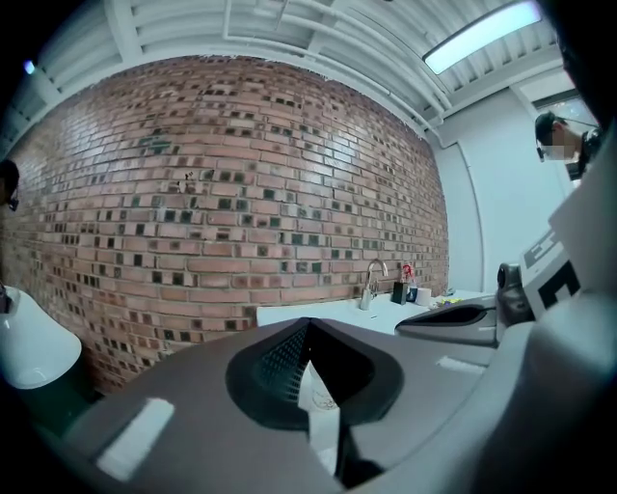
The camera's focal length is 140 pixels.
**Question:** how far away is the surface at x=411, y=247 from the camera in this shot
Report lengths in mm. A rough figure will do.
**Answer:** 927 mm

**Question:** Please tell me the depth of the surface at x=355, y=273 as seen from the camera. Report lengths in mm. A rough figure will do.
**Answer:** 727 mm

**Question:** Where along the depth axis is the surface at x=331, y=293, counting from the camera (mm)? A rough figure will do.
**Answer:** 670 mm

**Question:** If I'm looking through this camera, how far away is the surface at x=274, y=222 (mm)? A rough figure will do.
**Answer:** 587 mm

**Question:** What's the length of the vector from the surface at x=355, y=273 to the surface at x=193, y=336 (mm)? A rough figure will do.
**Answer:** 796 mm

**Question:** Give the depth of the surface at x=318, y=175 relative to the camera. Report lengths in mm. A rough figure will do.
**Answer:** 673 mm

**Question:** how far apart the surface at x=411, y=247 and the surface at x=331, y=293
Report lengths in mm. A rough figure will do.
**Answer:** 720 mm

